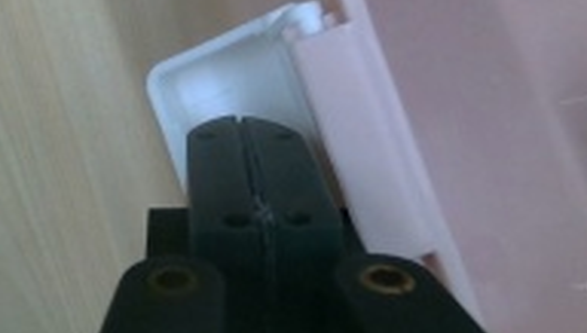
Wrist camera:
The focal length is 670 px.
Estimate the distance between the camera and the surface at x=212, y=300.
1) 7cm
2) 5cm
1)

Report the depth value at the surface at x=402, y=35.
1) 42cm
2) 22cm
2)

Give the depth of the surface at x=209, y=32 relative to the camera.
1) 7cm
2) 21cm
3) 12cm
2)

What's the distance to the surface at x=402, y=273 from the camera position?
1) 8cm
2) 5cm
1)

